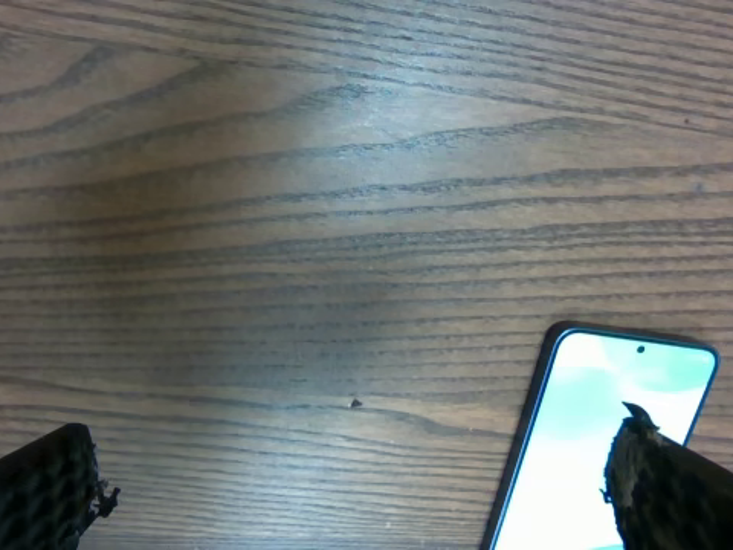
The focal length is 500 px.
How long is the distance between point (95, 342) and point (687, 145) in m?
0.241

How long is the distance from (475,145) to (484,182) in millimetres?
14

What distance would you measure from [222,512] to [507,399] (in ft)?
0.439

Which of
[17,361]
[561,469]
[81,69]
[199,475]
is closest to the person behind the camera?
[81,69]

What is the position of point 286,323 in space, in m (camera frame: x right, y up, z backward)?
(-0.032, -0.019, -0.193)

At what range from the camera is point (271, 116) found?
17.1 cm

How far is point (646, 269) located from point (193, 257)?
0.599 feet

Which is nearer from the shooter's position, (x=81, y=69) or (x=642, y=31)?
(x=81, y=69)

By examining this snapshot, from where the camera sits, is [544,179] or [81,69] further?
[544,179]

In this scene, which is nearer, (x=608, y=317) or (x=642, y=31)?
(x=642, y=31)

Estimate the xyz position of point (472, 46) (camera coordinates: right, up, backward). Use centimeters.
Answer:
(3.7, 8.0, -17.6)

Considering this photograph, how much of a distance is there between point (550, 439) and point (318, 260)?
0.129m

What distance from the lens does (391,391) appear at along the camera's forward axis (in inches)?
8.20

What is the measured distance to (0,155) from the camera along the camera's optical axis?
0.160 m

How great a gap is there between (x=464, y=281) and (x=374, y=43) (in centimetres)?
9.4

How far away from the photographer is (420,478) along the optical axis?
0.731 ft

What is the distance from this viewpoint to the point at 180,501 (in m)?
0.208

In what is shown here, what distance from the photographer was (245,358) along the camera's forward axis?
0.194 m

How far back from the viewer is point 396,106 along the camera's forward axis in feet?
0.581

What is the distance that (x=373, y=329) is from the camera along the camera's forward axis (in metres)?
0.199

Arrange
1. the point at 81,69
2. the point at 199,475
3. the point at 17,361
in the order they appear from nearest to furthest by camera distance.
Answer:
the point at 81,69
the point at 17,361
the point at 199,475

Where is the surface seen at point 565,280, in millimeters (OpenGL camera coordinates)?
(81, -2, -207)

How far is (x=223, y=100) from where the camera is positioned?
0.548ft
